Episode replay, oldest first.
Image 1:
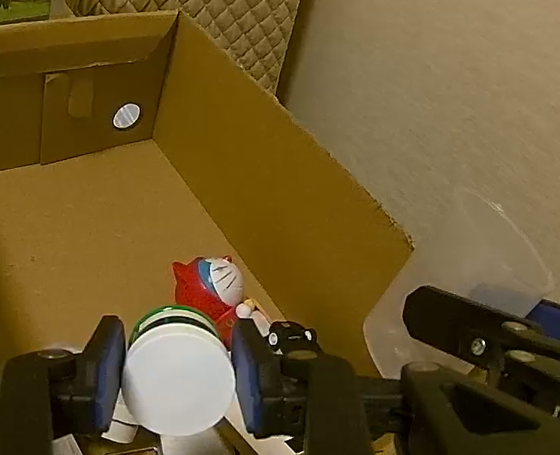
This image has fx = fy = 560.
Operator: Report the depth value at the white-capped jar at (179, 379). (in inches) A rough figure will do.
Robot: I'd say 5 in.
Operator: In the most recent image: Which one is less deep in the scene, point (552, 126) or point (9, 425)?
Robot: The nearer one is point (9, 425).
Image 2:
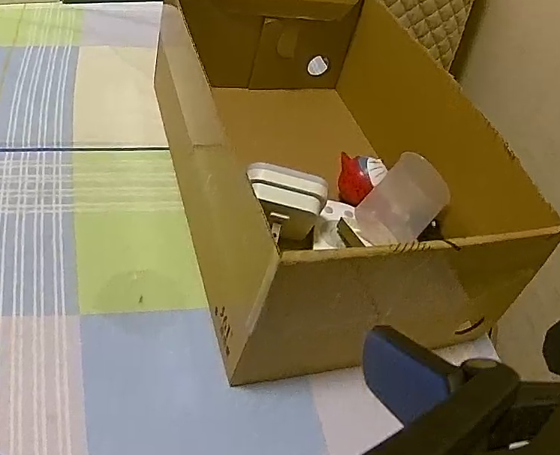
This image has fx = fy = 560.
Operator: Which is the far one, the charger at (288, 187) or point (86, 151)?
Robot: Point (86, 151) is more distant.
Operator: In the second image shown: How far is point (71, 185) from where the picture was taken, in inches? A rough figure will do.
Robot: I'd say 17 in.
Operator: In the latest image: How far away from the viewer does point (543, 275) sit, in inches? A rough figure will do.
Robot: That's 37 in.
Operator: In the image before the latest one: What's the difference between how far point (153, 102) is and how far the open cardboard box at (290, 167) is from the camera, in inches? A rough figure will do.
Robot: 4 in behind.
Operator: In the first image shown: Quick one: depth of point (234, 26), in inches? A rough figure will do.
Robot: 32 in from the camera.
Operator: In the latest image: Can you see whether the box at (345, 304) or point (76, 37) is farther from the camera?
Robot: Point (76, 37) is the farther one.
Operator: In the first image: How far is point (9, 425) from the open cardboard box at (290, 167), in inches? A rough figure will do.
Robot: It comes to 12 in.
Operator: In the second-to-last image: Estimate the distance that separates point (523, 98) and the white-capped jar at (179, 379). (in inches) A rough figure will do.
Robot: Straight line: 28 in.
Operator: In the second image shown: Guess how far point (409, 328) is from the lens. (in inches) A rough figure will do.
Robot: The camera is 14 in from point (409, 328).
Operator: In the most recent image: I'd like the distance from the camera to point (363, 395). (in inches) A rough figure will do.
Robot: Looks like 15 in.
